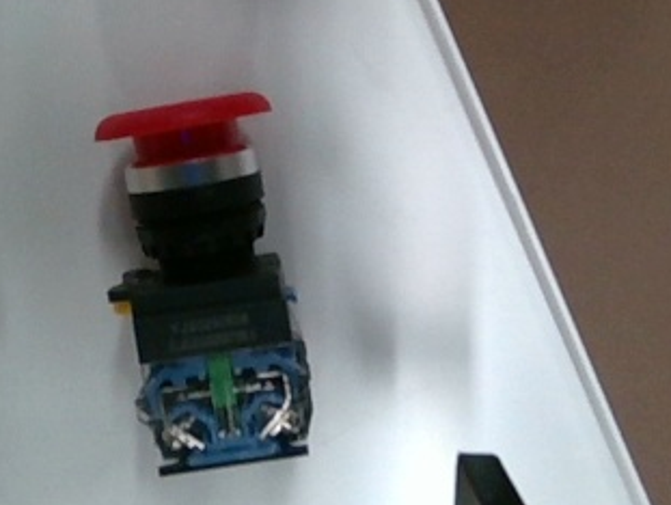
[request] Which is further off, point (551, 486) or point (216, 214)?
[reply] That's point (551, 486).
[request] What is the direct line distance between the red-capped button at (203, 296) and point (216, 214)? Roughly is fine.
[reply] Roughly 0.02 m.
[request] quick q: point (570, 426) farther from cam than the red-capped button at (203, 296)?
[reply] yep
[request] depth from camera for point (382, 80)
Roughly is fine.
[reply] 0.21 m or so.
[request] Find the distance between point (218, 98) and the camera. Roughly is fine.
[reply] Maybe 0.19 m.
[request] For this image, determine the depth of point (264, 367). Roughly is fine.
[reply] Somewhere near 0.19 m.
